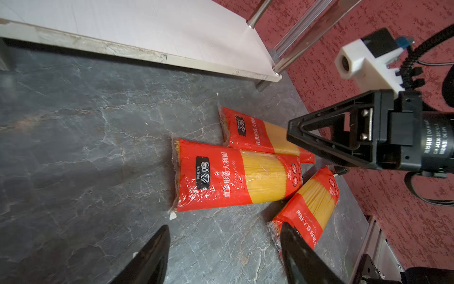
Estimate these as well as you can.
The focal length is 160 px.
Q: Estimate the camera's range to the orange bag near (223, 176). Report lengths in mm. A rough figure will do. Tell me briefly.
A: About 225 millimetres from the camera.
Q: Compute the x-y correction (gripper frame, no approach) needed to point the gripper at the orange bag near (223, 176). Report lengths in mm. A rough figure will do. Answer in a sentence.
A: Go 1 millimetre to the left and 56 millimetres down.
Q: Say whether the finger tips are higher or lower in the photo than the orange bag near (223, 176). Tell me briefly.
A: In the photo, the finger tips appear lower than the orange bag near (223, 176).
